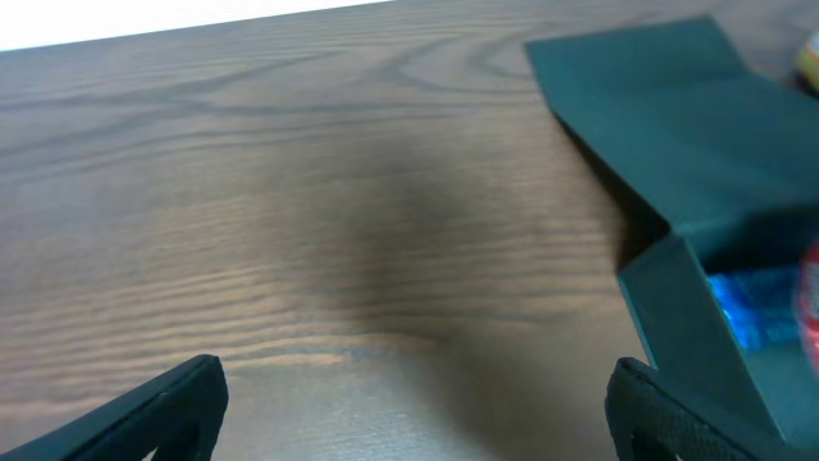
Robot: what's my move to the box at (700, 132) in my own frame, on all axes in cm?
right 22.0; up 0.1; forward 24.6
